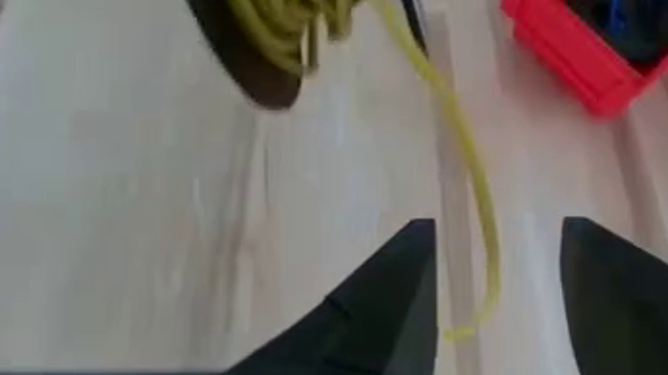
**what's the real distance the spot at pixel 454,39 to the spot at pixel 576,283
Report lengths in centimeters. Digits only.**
30.7

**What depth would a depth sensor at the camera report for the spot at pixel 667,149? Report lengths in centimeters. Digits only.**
35.7

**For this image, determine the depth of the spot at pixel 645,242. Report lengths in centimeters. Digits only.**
32.1

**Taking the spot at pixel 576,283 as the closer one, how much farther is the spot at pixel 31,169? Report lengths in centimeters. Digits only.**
20.8

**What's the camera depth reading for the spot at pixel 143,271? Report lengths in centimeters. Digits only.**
28.1

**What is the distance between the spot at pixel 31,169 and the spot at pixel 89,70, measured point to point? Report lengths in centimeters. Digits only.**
5.9

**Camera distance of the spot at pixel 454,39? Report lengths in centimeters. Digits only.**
37.7

